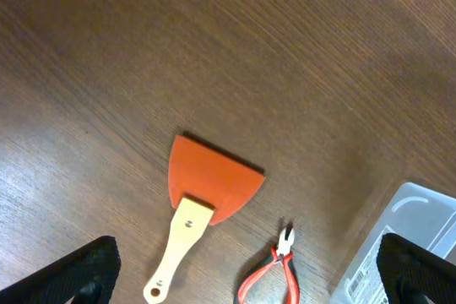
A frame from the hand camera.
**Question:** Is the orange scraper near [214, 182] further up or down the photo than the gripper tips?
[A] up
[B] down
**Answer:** [A]

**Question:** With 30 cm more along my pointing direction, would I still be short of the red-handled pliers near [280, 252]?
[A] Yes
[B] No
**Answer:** [B]

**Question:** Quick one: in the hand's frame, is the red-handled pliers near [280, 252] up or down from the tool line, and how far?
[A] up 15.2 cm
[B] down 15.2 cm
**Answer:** [B]

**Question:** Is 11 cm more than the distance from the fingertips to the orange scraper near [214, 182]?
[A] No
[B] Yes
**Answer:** [A]

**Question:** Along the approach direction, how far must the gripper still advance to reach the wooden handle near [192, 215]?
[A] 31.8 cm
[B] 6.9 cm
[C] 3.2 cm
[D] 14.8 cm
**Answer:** [D]

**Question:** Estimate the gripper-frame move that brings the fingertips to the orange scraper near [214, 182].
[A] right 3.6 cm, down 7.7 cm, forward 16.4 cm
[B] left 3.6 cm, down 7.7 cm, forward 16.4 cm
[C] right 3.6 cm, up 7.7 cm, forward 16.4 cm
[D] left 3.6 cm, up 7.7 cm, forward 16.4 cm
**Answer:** [B]

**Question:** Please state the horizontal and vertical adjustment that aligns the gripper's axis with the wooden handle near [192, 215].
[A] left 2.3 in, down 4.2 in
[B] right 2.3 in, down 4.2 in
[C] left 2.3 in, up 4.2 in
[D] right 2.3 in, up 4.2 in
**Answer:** [A]

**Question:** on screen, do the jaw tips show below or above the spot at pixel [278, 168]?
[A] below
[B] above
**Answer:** [A]

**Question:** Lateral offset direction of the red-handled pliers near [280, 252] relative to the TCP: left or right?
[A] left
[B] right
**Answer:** [B]

